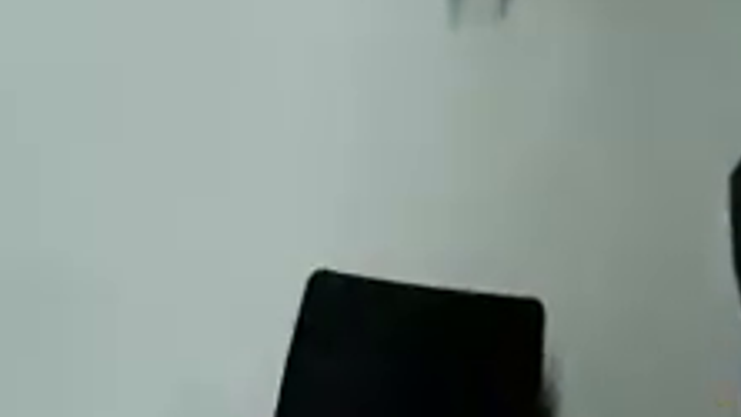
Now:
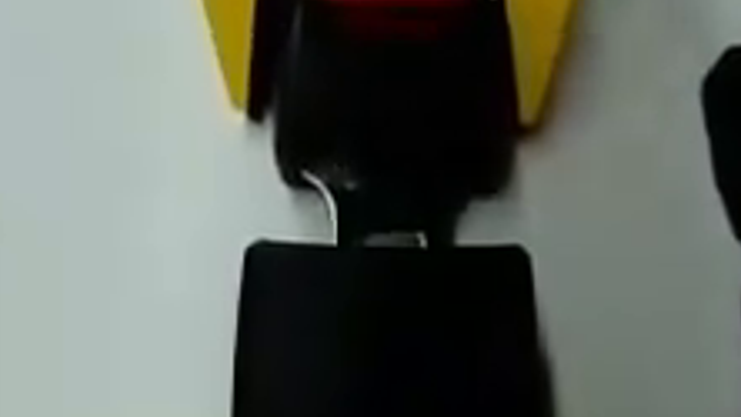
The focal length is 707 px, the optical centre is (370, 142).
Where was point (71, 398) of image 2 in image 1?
[136, 393]
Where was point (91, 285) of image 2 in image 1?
[167, 297]
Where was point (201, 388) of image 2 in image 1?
[255, 397]
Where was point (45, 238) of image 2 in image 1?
[129, 252]
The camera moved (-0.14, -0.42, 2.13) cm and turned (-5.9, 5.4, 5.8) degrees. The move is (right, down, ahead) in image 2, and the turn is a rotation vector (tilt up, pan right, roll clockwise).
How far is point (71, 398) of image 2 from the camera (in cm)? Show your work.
In image 1: (136, 393)
Lens distortion: too large to triangulate
Estimated depth ≈ 13.2 cm
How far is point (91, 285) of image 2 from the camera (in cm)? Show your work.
In image 1: (167, 297)
Lens distortion: too large to triangulate
Estimated depth ≈ 14.5 cm
